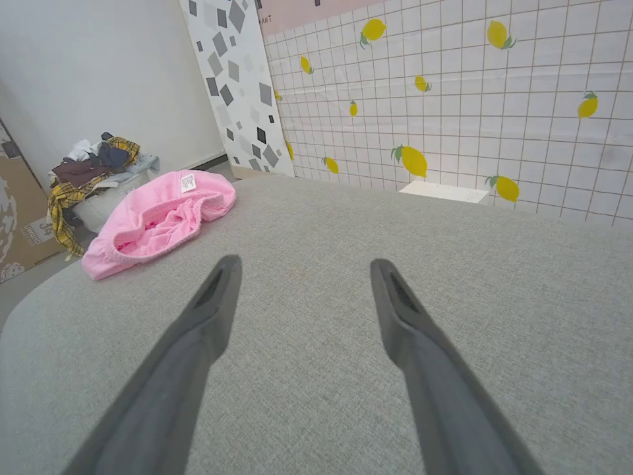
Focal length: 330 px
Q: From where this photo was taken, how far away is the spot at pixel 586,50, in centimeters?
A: It's roughly 57.3 centimeters from the lens.
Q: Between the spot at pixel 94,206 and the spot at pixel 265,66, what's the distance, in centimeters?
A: Looks like 86.4 centimeters.
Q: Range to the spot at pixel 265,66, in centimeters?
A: Roughly 112.0 centimeters.
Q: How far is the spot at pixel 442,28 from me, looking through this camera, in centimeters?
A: 71.0 centimeters, roughly.
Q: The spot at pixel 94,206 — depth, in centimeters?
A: Roughly 124.2 centimeters from the viewpoint.
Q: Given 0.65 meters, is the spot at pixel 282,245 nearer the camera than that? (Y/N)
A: Y
